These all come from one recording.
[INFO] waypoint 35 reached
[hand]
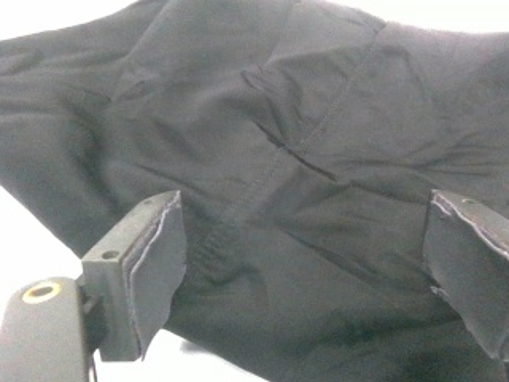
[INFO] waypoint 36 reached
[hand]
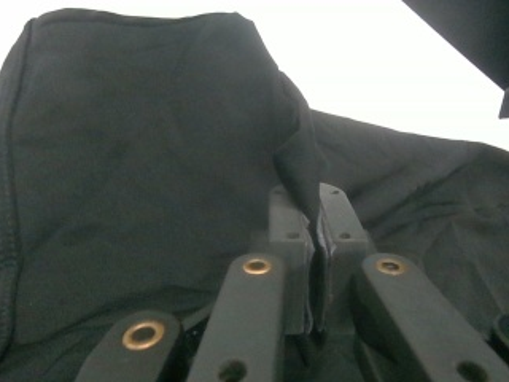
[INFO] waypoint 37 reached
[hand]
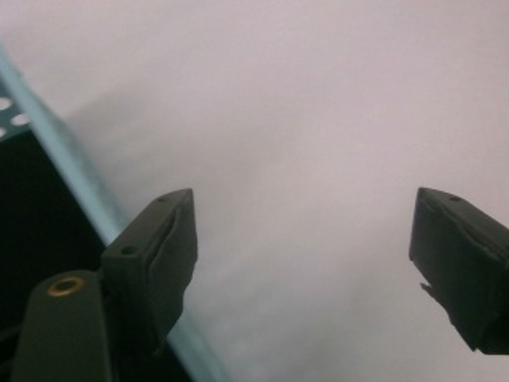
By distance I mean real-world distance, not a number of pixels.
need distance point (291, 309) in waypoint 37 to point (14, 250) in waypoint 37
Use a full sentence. The 3D distance between point (291, 309) in waypoint 37 and point (14, 250) in waypoint 37 comes to 0.156 metres.
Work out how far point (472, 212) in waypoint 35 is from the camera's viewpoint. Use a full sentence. The distance from the camera to point (472, 212) in waypoint 35 is 0.079 metres.
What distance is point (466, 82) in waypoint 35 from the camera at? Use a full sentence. The estimated depth of point (466, 82) in waypoint 35 from the camera is 0.183 metres.
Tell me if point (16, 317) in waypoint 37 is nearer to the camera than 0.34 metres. yes
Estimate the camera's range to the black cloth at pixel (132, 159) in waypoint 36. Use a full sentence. From where the picture was taken, the black cloth at pixel (132, 159) in waypoint 36 is about 0.171 metres away.
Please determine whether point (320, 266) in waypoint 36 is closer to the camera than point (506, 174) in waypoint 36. yes
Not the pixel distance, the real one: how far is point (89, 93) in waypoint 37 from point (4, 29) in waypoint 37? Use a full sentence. The 3D distance between point (89, 93) in waypoint 37 and point (4, 29) in waypoint 37 comes to 0.074 metres.
